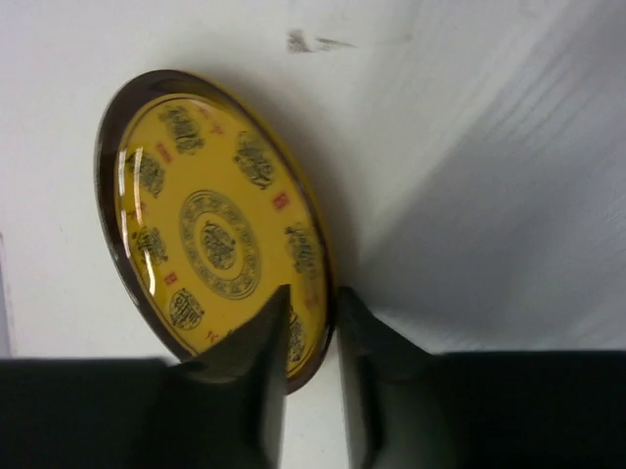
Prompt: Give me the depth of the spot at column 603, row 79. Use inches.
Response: The spot at column 603, row 79 sits about 3.4in away.

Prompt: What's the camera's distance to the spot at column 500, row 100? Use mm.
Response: The spot at column 500, row 100 sits about 100mm away.

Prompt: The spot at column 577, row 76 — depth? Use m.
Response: 0.090m or so.

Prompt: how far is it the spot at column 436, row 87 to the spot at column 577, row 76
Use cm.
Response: Around 3.4cm.

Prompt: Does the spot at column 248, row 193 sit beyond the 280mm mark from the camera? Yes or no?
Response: No

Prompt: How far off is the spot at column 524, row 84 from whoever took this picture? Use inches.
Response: 3.8in from the camera.

